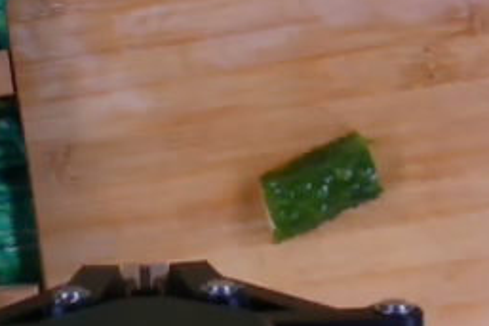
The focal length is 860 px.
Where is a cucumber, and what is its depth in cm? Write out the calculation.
Position in the image: (326, 182)
Edges: (267, 212), (371, 161)
Size in the image = sqrt((371 - 267)**2 + (212 - 161)**2) = 116 px
Physical size ~ 5.3 cm
Depth = focal length * physical size / size in the image = 860 * 5.3 / 116 = 39.3 cm
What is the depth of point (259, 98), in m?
0.411
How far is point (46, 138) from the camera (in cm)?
41.2
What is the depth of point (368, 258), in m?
0.406
